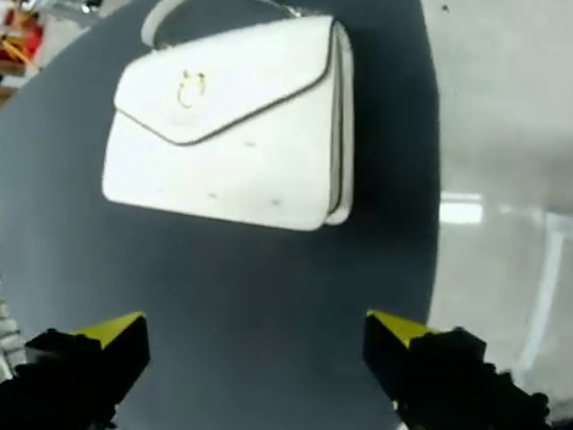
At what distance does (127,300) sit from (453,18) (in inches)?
43.62

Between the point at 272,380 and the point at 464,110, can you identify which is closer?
the point at 272,380

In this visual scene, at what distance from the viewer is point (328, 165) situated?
15.5cm

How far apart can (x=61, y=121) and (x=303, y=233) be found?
0.437 m

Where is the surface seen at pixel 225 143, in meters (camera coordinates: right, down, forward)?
(-0.036, -0.043, 0.179)

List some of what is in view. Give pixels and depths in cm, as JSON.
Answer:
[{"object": "small metal clasp", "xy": [188, 90], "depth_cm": 18.8}]

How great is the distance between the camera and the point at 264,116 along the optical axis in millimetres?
167

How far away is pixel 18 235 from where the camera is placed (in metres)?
0.533

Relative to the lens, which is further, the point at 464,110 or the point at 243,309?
the point at 464,110

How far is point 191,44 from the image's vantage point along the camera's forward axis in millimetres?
194

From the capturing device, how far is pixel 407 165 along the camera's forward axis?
7.67 inches

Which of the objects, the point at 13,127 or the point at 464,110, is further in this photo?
the point at 464,110

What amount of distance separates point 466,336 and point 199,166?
0.562ft

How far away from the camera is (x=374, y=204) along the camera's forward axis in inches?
8.14

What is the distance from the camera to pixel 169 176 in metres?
0.199

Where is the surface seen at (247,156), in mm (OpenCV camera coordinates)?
(-22, -34, 173)

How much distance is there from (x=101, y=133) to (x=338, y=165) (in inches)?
12.57

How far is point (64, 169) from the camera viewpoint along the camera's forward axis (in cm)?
38.2
